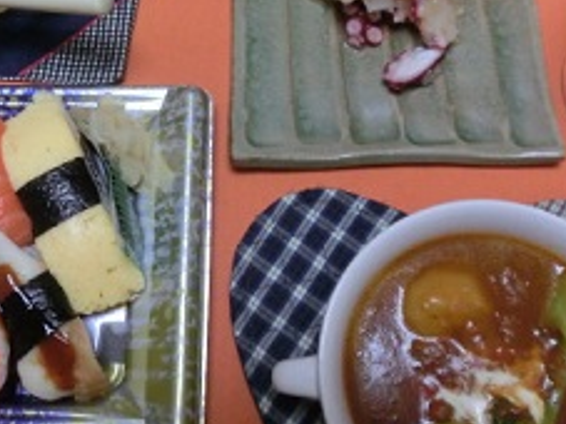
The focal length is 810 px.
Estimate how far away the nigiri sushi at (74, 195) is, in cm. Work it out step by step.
Opposite edges: (20, 112), (113, 309)
Actual size ≈ 8.3 cm
Size in the image = √((113 − 20)² + (309 − 112)²) = 218 px
Depth = focal length × actual size ÷ size in the image = 810 × 8.3 ÷ 218 = 30.8 cm
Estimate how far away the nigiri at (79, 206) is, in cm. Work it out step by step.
Opposite edges: (22, 110), (114, 309)
Actual size ≈ 8.4 cm
Size in the image = √((114 − 22)² + (309 − 110)²) = 219 px
Depth = focal length × actual size ÷ size in the image = 810 × 8.4 ÷ 219 = 31.1 cm
